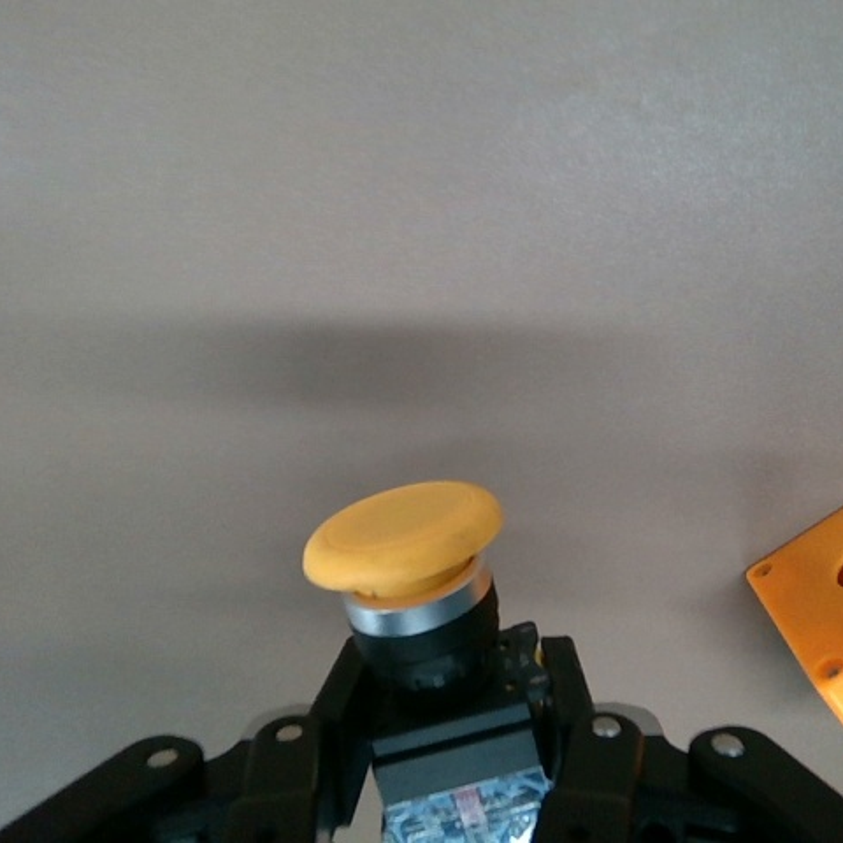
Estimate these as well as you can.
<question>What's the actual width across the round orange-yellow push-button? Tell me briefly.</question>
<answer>roughly 4.0 cm</answer>
